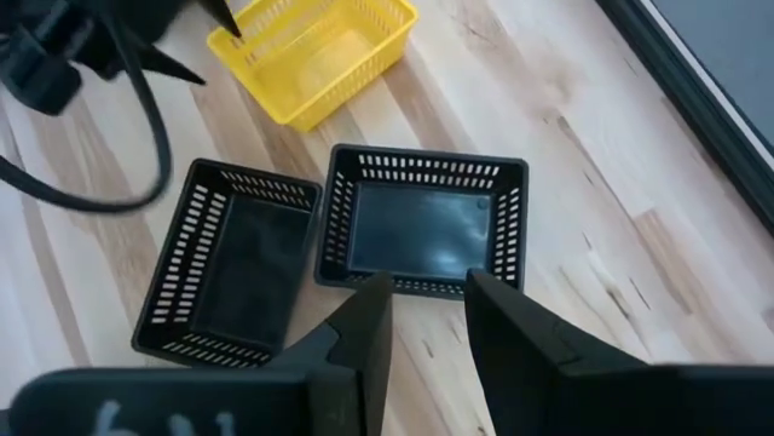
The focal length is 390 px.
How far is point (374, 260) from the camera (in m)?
0.35
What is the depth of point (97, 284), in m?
0.36
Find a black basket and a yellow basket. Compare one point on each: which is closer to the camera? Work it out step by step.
Black basket: pixel (230, 268), depth ≈ 35.2 cm
Yellow basket: pixel (318, 46), depth ≈ 39.5 cm
Depths: 35.2 < 39.5
Answer: black basket
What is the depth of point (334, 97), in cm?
34.4
